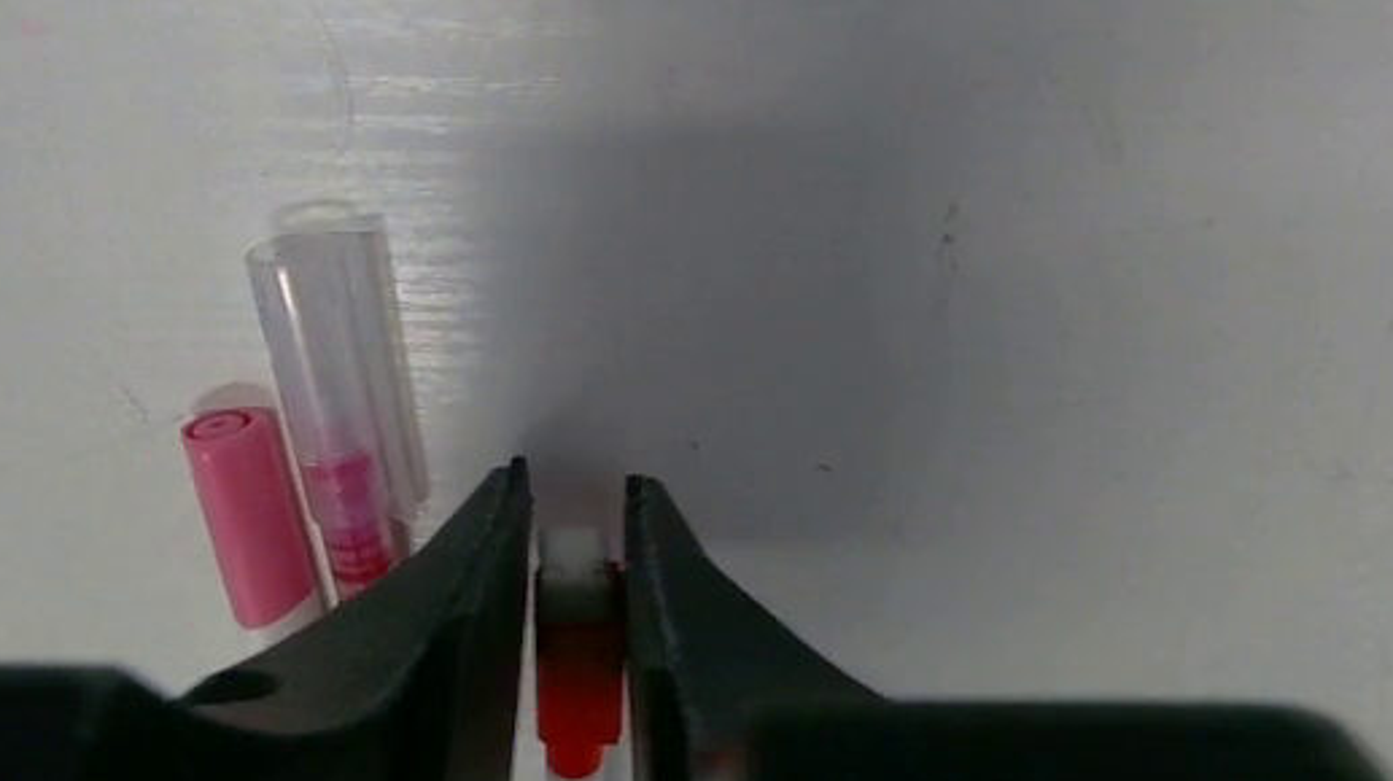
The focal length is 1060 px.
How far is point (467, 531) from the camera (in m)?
0.116
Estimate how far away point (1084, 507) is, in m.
0.154
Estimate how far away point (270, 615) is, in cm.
15.4
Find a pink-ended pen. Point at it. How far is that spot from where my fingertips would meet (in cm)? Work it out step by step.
Where the fingertips would meet: pixel (579, 496), depth ≈ 14.9 cm
Pink-ended pen: pixel (251, 515), depth ≈ 15.0 cm
Ahead = object depth - fingertip depth = 15.0 - 14.9 = 0.1 cm
Right of the fingertips ≈ -4.7 cm
Down from the fingertips ≈ 0.3 cm
Distance = √(ahead² + right² + down²) = √(0.1² + (-4.7)² + 0.3²) = 4.7 cm
